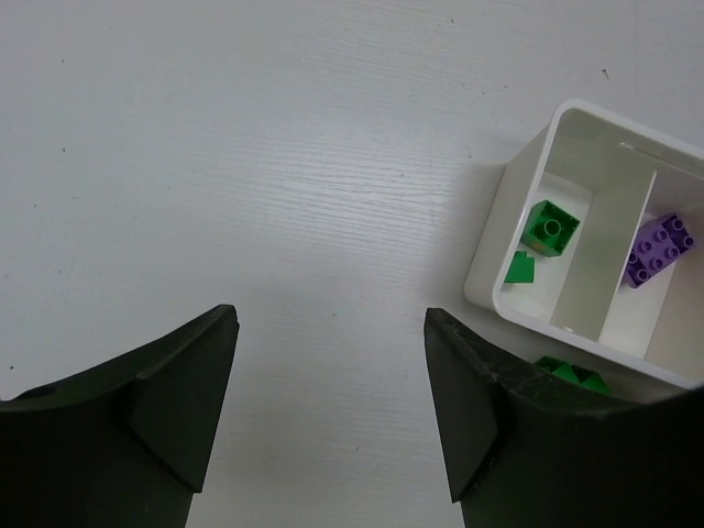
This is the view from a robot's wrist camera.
Of pixel (569, 336) and the purple studded brick at (658, 248), the one farther from the camera is the purple studded brick at (658, 248).
From the viewpoint of this photo, the green square brick at (550, 228) is 34.0 cm away.
A string stretched from the green square brick at (550, 228) to pixel (260, 383) would measure 25.9 cm.
Pixel (176, 278) is at a depth of 33.6 cm.
The camera is separated from pixel (681, 354) by 31.9 cm.
The Euclidean distance from the purple studded brick at (658, 248) to pixel (91, 62) measures 47.1 cm.
In this image, the depth of pixel (133, 317) is roughly 33.3 cm.
